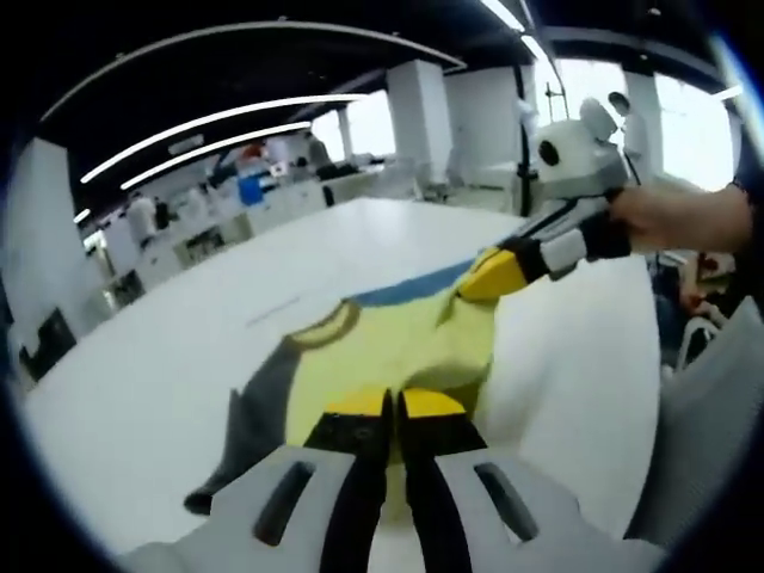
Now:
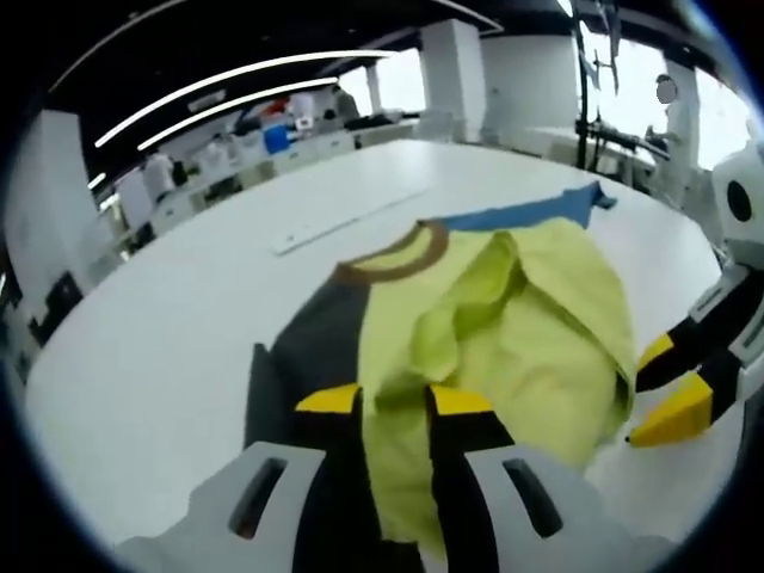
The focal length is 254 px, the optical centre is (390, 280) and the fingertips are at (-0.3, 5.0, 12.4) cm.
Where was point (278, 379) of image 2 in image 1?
[249, 417]
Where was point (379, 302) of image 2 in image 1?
[306, 366]
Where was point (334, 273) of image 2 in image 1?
[281, 343]
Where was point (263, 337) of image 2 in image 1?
[234, 386]
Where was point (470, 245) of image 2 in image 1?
[376, 318]
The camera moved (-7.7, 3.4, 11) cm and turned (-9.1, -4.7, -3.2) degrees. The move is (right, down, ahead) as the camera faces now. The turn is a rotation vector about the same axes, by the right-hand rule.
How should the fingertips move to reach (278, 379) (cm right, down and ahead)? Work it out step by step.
Same point in image 1: (249, 417)
Lens distortion: too large to triangulate
Estimated depth ≈ 13.8 cm
Right of the camera ≈ -7.0 cm
Down from the camera ≈ 6.1 cm
From the fingertips = (right, down, depth) - fingertips = (-7.0, 6.1, 13.8) - (-0.3, 5.0, 12.4) = (-6.7, 1.1, 1.4) cm
Between the fingers? no
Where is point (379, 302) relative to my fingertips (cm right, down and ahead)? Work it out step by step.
Same point in image 1: (306, 366)
Lens distortion: too large to triangulate
Estimated depth ≈ 20.3 cm
Right of the camera = (x - centre x) × depth / focal length = (379 - 390) × 20.3 / 254 = -0.9 cm
Down from the camera = (y - centre y) × depth / focal length = (302 - 280) × 20.3 / 254 = 1.8 cm
From the fingertips = (right, down, depth) - fingertips = (-0.9, 1.8, 20.3) - (-0.3, 5.0, 12.4) = (-0.6, -3.2, 7.9) cm
Between the fingers? no
